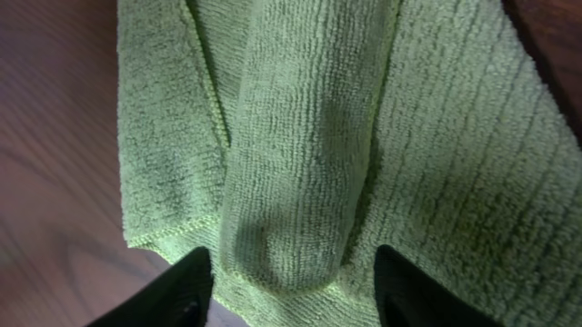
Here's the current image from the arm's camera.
Query: Please report the left/right offset of the cloth at (344, 127) from the gripper. Use cm.
Result: 1.8 right
Query: What's the along-axis gap between the gripper tips and the cloth at (344, 127), in cm? Number only.
Result: 1.7
Query: In image space from the wrist cam, does the gripper go up or down toward the cloth at (344, 127)?
Result: up
